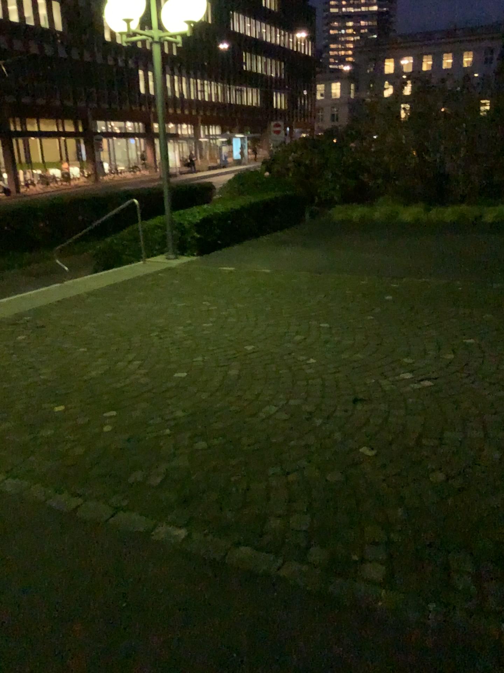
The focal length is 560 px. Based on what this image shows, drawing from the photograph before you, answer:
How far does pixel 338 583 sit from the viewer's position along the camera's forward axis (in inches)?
81.7

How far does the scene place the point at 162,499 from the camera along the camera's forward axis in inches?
104

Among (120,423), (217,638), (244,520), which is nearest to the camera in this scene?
(217,638)

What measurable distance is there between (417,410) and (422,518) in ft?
3.55

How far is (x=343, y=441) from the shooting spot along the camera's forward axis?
121 inches

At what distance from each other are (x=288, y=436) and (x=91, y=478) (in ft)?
3.55

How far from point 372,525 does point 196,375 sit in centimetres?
201

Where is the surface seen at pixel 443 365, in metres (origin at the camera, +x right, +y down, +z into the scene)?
(1.41, 0.27, 4.09)

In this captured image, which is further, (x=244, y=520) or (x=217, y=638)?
(x=244, y=520)

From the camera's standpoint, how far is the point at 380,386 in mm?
3785

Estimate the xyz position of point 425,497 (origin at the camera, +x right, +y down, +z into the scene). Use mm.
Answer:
(795, 764, 2551)

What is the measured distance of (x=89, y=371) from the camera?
170 inches

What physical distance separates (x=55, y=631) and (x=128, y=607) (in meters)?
0.25

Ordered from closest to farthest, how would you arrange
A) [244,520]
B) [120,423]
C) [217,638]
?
[217,638] < [244,520] < [120,423]

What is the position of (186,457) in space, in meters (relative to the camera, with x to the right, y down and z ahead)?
(-0.35, 0.69, 3.00)

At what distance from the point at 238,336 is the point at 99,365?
1.23 metres

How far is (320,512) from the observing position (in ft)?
8.16

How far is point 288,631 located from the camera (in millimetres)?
1872

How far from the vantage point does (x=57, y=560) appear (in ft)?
7.38

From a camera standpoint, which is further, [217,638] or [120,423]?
[120,423]

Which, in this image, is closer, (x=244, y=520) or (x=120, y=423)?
(x=244, y=520)

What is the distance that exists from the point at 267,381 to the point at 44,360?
1.94 m

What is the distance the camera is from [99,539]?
2367 millimetres
